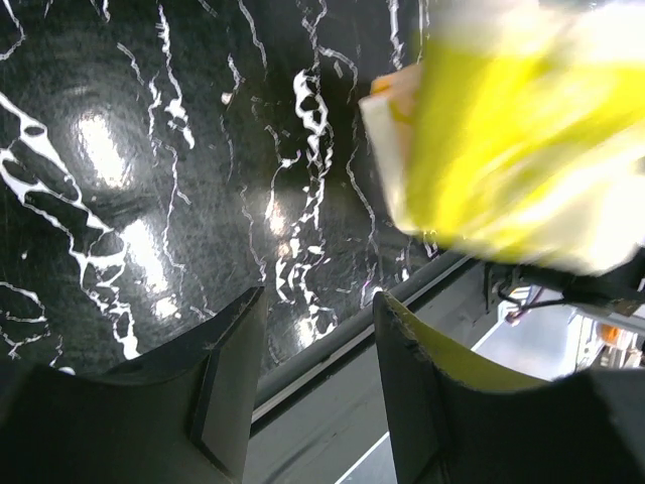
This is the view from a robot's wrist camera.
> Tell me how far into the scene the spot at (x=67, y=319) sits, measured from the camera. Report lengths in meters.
I'd estimate 0.199 meters.
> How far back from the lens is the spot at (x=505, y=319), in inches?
Close to 22.4 inches.
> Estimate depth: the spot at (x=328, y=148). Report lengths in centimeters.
Somewhere near 28.7 centimeters.
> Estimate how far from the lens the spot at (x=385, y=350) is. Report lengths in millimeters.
123 millimeters from the camera.
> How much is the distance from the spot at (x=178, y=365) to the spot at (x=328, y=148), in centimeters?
I get 23.4 centimeters.
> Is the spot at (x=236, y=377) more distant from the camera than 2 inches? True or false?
True
